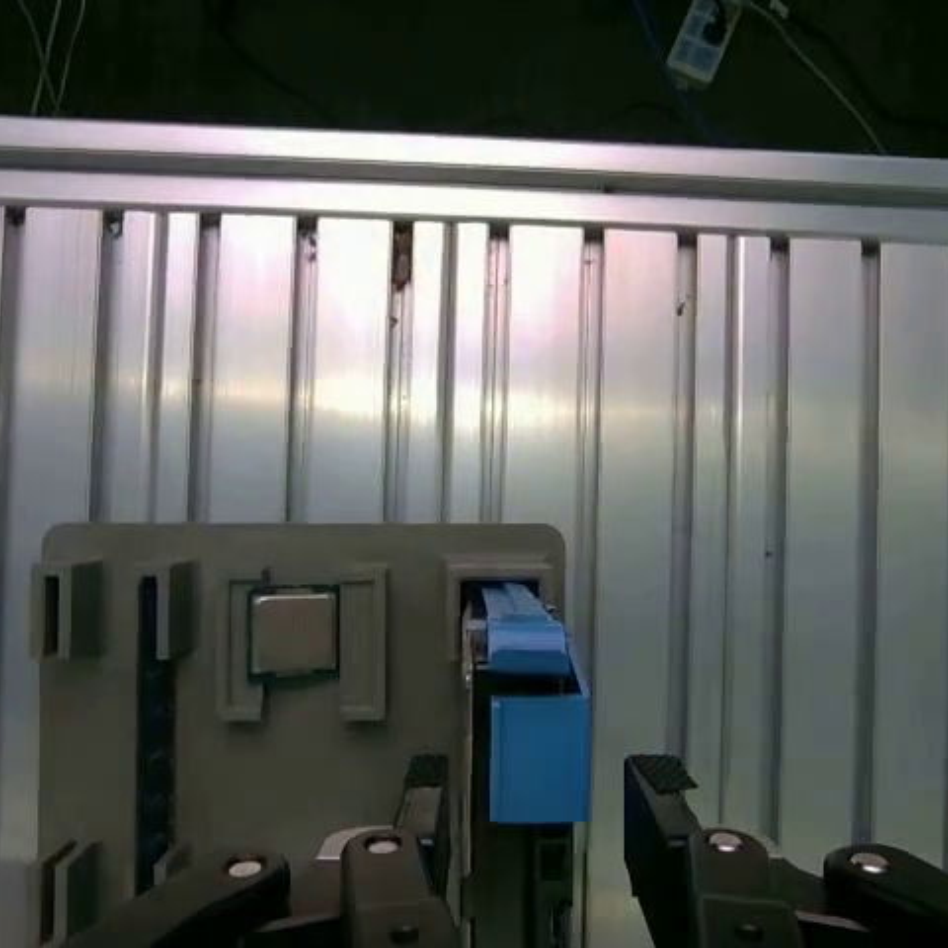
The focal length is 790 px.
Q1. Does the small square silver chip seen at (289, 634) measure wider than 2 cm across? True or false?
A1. True.

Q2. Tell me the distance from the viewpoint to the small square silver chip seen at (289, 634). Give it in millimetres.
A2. 301

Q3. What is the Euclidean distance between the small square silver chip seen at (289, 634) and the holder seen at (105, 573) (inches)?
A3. 3.1

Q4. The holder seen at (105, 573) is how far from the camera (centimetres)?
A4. 30.7

